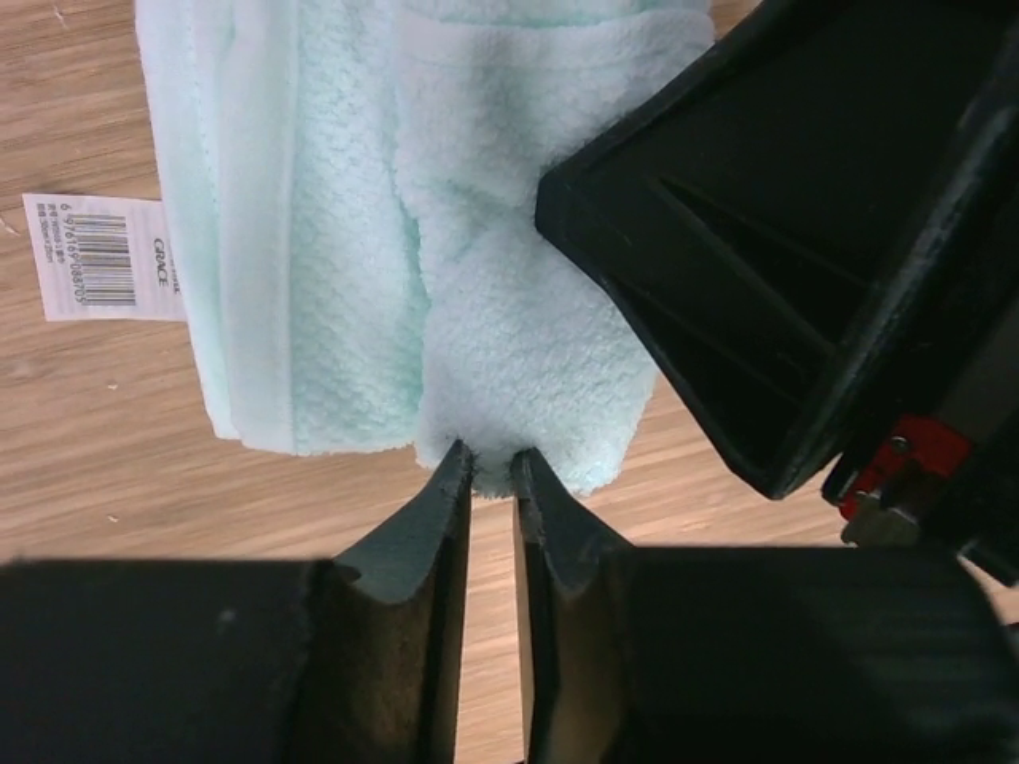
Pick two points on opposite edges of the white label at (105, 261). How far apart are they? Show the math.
Physical size ≈ 3.0 cm
Opposite edges: (105, 198), (105, 319)
Apparent size = 319 − 198 = 121 px
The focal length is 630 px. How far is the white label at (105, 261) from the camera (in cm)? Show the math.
Depth = focal length × physical size ÷ apparent size = 630 × 3.0 ÷ 121 = 15.6 cm
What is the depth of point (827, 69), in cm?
7.5
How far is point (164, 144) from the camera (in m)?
0.13
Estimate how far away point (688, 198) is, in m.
0.10
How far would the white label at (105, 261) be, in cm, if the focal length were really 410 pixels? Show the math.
Depth = focal length × physical size ÷ apparent size = 410 × 3.0 ÷ 121 = 10.2 cm
